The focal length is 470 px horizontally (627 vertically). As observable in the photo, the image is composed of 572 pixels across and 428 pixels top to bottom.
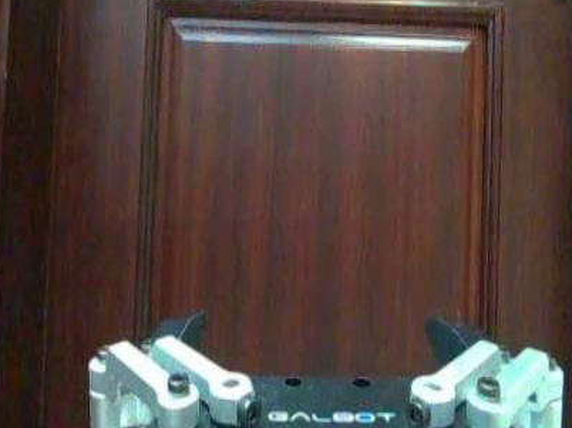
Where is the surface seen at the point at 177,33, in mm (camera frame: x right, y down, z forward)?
(-143, -179, 603)

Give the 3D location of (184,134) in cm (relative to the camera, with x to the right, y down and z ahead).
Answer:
(-13.2, -7.9, 60.5)

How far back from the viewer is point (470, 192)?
0.585 meters

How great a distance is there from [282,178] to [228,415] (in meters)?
0.477

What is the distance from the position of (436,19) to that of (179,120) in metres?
0.346

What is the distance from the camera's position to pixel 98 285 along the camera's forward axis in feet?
2.007

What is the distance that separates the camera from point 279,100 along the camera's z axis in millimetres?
598

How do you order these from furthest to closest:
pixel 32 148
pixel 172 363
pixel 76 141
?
pixel 76 141 > pixel 32 148 > pixel 172 363

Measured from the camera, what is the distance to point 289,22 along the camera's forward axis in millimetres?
595

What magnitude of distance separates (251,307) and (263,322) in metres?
0.021

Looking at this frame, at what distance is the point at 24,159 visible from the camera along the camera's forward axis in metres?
0.552

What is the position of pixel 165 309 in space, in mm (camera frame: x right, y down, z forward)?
(-155, 91, 611)

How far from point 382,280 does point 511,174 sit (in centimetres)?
19.2

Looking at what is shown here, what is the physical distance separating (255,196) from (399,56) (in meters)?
0.230

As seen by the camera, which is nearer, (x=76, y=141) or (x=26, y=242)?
(x=26, y=242)

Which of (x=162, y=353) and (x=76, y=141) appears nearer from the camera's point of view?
(x=162, y=353)

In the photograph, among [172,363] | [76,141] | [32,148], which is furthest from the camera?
[76,141]

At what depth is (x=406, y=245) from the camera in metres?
0.591

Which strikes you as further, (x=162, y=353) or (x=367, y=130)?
(x=367, y=130)

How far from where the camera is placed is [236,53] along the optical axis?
1.970ft

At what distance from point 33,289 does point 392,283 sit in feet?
1.465

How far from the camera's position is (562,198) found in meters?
0.575

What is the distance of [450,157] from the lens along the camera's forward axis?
1.922 feet
